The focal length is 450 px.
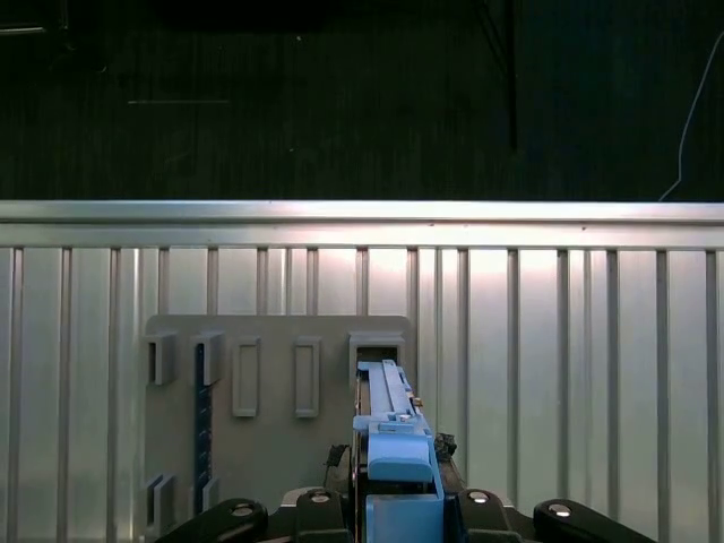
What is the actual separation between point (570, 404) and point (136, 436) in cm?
34.5

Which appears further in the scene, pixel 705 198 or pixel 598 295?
pixel 705 198

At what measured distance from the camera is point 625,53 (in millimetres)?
1162

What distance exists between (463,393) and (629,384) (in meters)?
0.133

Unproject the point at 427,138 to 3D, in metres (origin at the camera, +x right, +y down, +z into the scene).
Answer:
(0.172, -0.359, 1.156)

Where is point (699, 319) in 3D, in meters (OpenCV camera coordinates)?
(0.271, 0.033, 0.354)

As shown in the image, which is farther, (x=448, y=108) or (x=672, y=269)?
(x=448, y=108)

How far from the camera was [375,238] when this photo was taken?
0.355 meters

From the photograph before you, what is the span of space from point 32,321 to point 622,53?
139.4 cm

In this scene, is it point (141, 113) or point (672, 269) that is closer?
point (672, 269)

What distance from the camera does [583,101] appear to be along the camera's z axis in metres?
1.157

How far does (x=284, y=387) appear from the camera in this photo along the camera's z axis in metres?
0.341

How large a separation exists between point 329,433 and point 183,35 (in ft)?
3.966

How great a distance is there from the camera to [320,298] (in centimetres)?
35.3

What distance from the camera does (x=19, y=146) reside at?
116.8cm

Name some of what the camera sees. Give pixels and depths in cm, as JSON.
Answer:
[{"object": "holder plate", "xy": [273, 454], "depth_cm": 34.1}, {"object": "disk", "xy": [390, 442], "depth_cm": 13.9}]

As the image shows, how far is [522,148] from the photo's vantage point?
1.153 m

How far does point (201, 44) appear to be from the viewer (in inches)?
46.11
